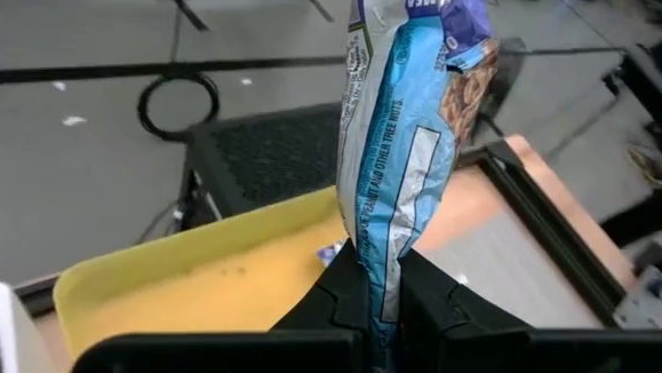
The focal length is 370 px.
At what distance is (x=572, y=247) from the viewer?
1.822 feet

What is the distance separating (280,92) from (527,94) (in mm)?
2116

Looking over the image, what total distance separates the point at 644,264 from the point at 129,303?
29.46 inches

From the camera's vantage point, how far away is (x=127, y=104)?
1.377 m

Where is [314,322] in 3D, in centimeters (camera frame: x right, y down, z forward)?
(-0.3, 2.2, 6.1)

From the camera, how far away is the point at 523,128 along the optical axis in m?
2.539

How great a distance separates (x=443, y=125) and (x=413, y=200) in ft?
0.057

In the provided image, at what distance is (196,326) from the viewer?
0.308 m

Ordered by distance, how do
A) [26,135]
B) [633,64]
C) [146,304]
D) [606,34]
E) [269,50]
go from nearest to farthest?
1. [146,304]
2. [633,64]
3. [26,135]
4. [269,50]
5. [606,34]

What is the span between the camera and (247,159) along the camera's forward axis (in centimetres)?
79.1

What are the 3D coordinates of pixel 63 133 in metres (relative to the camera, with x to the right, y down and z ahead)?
(-0.884, -0.176, 1.221)

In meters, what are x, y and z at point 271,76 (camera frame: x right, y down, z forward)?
(-0.291, -0.540, 1.810)

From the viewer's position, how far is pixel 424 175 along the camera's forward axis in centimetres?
8.0

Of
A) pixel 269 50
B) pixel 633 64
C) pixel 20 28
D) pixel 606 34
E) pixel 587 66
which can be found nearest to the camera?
pixel 633 64

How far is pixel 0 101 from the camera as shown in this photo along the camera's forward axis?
1203mm

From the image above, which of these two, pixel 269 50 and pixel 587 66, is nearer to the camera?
pixel 269 50

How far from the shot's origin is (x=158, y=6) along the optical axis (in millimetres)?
1758

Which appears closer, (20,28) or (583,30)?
(20,28)

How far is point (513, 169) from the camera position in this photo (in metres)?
0.601

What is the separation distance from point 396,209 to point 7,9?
194.8cm

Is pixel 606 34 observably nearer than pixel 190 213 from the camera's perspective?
No

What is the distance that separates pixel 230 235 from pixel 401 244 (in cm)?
25.9

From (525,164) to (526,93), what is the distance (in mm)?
2623
